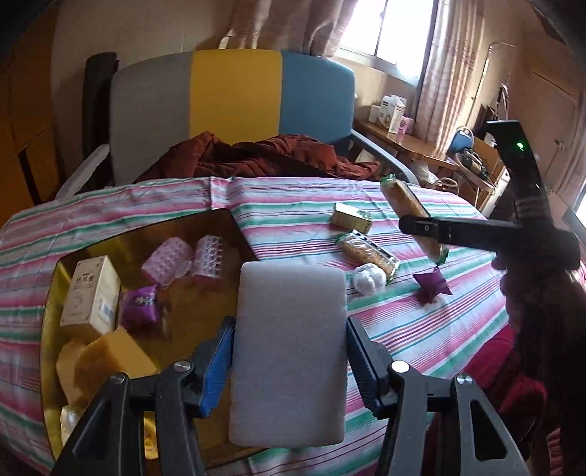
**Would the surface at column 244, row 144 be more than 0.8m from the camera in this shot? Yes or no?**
No

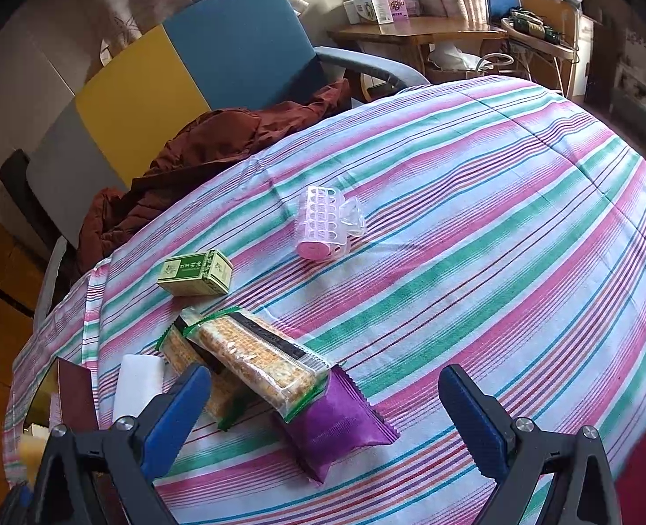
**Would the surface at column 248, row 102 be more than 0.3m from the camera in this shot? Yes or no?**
Yes

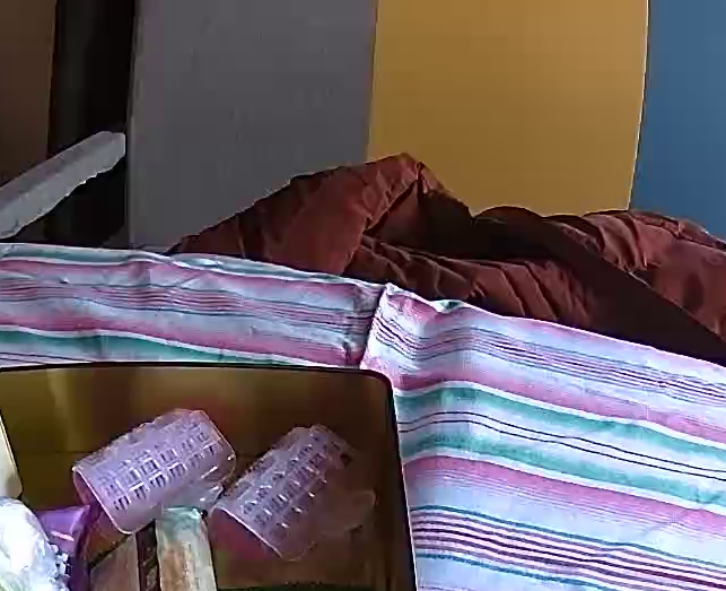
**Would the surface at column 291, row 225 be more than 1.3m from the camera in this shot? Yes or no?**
No

